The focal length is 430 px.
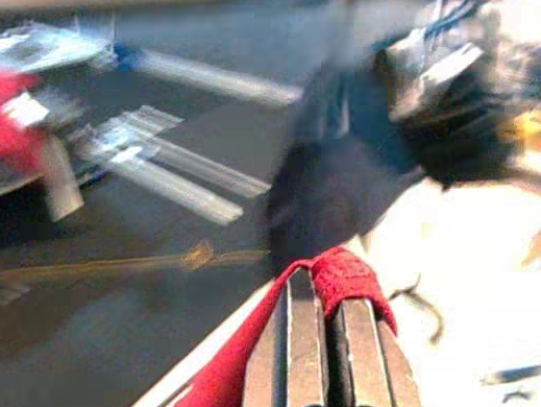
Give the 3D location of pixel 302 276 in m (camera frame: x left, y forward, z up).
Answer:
(-0.007, 0.092, -0.016)

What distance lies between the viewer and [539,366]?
3.520 ft

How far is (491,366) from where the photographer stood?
107.1cm

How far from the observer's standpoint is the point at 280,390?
0.07 metres

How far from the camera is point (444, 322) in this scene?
1.18m

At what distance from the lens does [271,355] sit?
7.2 cm

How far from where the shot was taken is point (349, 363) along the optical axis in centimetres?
7.1

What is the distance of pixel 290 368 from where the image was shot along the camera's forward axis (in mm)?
69

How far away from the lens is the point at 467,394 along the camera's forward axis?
1.01 metres

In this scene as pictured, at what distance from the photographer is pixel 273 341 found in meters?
0.07
